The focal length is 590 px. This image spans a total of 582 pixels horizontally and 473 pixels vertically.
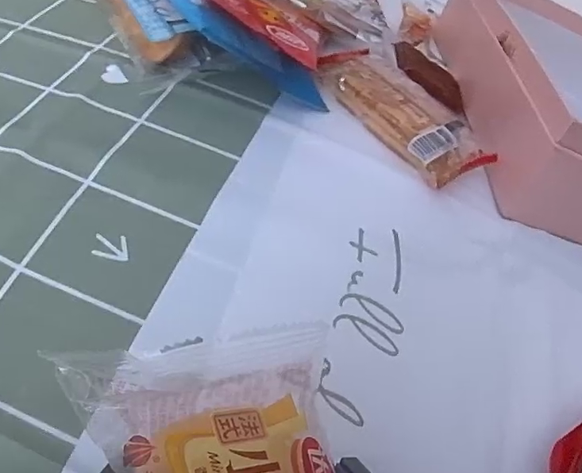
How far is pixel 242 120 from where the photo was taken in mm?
281

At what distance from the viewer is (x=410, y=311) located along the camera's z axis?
0.762 ft

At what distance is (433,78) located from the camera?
0.352 meters

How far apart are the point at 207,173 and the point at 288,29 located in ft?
0.290

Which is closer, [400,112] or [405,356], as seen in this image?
[405,356]

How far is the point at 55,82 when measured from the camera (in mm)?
262

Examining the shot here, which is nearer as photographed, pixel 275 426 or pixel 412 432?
pixel 275 426

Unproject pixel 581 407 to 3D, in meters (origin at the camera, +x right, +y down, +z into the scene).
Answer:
(0.130, 0.070, 0.230)

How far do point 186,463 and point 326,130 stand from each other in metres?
0.208

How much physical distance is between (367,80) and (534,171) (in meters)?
0.100

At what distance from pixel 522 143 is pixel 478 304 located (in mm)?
103

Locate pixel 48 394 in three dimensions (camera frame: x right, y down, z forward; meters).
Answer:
(-0.073, 0.047, 0.163)

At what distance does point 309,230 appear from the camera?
0.244 meters

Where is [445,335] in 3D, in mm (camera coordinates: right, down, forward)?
(62, 38, 230)

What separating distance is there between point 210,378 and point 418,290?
0.124 metres

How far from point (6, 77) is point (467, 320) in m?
0.239

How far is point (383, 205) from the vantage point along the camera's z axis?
271 millimetres

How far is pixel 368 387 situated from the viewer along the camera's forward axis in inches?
7.95

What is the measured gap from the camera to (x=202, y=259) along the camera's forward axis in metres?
0.217

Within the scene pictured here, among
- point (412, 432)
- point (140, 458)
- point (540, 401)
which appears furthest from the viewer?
point (540, 401)

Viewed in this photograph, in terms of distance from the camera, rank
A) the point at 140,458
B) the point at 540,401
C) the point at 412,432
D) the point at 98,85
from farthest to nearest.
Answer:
the point at 98,85 > the point at 540,401 > the point at 412,432 > the point at 140,458

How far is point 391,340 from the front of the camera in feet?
0.719

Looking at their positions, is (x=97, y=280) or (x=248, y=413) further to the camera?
(x=97, y=280)
